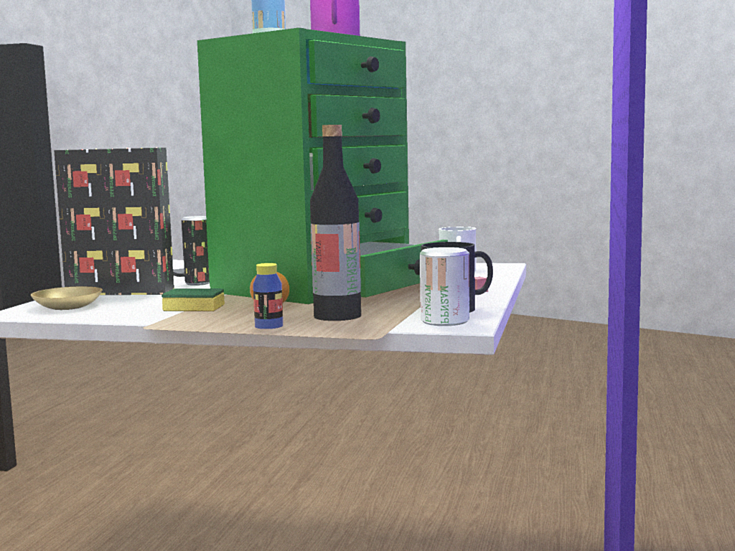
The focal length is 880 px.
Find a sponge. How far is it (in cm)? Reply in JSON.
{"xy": [193, 300], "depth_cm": 146.7}
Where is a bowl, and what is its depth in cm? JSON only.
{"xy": [67, 301], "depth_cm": 148.5}
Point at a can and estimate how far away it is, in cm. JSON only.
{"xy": [444, 286], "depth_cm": 129.8}
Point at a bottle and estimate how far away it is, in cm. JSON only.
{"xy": [335, 237], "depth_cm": 134.6}
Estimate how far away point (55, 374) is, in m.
3.602
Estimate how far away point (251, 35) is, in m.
1.503
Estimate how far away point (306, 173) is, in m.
1.480
